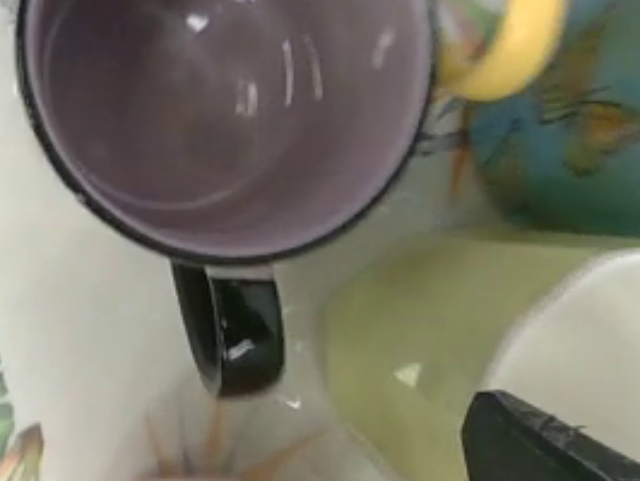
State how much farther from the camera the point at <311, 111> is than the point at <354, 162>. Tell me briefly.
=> Estimated 35 mm.
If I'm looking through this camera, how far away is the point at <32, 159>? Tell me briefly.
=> Approximately 264 mm.
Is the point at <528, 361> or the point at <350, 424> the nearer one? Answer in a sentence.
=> The point at <528, 361> is closer to the camera.
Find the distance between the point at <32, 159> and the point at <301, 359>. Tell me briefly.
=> Somewhere around 103 mm.
